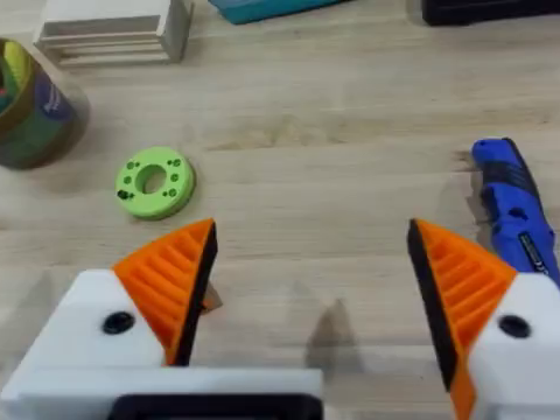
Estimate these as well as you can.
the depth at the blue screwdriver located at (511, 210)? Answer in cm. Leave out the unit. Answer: 39.8
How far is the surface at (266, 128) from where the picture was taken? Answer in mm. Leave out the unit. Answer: 522
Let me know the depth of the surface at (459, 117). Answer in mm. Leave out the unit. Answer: 479
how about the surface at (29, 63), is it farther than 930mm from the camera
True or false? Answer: False
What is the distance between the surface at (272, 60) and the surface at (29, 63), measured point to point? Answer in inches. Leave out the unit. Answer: 11.0
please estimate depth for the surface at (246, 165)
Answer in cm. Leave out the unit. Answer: 50.8
